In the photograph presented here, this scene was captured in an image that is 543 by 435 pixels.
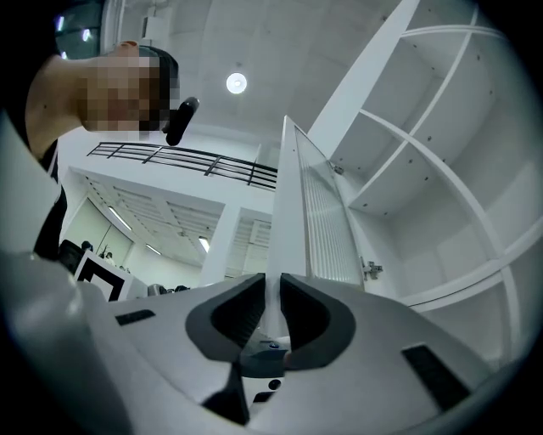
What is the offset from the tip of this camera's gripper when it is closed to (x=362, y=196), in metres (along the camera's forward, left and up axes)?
(0.252, -0.290, 0.107)

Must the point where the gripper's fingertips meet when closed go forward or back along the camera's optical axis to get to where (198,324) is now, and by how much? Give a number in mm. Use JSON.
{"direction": "back", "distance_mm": 65}

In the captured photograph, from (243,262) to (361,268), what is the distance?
441.6 cm

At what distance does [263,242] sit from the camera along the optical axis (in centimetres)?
284.7

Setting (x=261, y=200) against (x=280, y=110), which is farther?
(x=280, y=110)

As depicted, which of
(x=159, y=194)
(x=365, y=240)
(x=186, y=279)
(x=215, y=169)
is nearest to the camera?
(x=365, y=240)

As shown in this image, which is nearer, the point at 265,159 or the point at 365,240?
the point at 365,240

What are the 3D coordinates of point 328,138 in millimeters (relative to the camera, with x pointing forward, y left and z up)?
(1216, -599, 819)

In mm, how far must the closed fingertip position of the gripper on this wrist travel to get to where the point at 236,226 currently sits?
1670

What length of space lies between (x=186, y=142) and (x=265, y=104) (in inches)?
100.15

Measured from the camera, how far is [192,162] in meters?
2.346

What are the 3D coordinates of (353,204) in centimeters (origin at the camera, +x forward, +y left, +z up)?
(39.1, -26.8, 3.1)

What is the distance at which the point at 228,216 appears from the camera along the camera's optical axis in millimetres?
1639

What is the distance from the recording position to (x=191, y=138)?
3283mm

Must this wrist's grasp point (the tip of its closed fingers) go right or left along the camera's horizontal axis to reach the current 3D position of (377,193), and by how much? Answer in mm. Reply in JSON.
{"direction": "right", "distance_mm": 338}

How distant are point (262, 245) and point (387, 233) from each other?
2788 millimetres

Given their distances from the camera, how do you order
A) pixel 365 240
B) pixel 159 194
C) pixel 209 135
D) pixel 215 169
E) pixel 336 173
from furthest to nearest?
pixel 209 135, pixel 215 169, pixel 159 194, pixel 336 173, pixel 365 240

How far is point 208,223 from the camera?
108.31 inches

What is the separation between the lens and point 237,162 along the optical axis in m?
2.774

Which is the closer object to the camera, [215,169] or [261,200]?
[261,200]

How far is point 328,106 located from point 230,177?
2.046 metres

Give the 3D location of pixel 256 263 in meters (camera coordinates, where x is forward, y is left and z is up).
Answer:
(4.160, 0.569, -1.699)

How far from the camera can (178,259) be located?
424.9cm

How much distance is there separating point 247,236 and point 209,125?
11.522ft

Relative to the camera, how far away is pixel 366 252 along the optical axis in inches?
12.14

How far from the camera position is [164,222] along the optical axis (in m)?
2.822

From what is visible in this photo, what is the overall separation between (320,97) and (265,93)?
1.416 m
